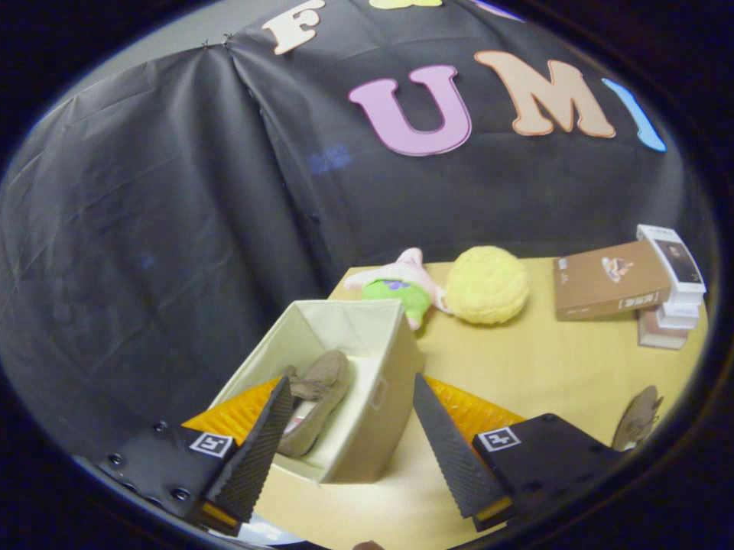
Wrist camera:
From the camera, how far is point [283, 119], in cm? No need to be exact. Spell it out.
sixty-four centimetres
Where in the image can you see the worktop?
[549, 373]
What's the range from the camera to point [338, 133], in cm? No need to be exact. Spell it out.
sixty-four centimetres
